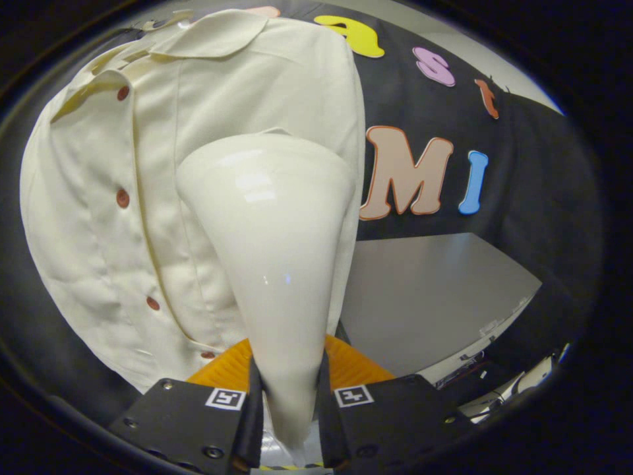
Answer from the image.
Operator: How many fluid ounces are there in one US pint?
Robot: There are 16 US fluid ounces in one US pint.
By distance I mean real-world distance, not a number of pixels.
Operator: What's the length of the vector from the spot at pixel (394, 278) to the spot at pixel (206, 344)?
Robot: 29.4 centimeters.
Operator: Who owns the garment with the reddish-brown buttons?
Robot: The photo can't tell.
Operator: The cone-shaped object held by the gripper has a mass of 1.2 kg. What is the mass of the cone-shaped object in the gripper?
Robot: 1.2 kg
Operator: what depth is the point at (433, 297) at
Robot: 28.4 centimeters.
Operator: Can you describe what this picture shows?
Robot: A gripper holds a glossy white cone-shaped object in front of a cream buttoned garment, with colourful letters on a dark cloth and a flat grey surface to the right.
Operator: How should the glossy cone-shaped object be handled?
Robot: Grip it gently but securely, since its smooth surface could slip and it may be breakable.
